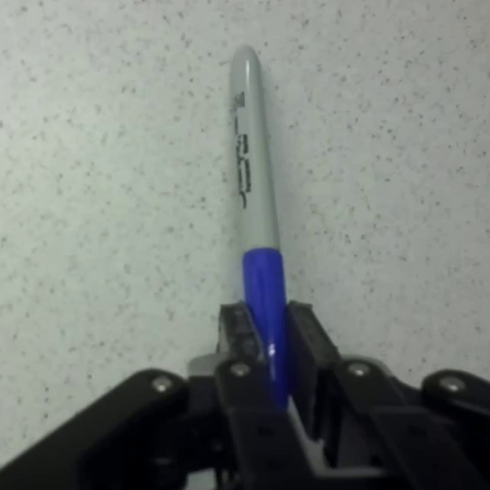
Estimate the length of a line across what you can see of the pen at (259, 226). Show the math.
True span: about 1.2 cm
Edges: (240, 228), (277, 225)
Span in the image = sqrt((277 - 240)^2 + (228 - 225)^2) = 37 px
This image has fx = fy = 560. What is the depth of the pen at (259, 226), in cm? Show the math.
Distance = focal length * true span / span in the image = 560 * 1.2 / 37 = 18.2 cm
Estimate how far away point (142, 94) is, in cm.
20.6
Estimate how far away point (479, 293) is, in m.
0.220
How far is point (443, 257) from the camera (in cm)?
21.9
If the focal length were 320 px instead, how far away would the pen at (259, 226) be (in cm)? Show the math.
Distance = focal length * true span / span in the image = 320 * 1.2 / 37 = 10.4 cm
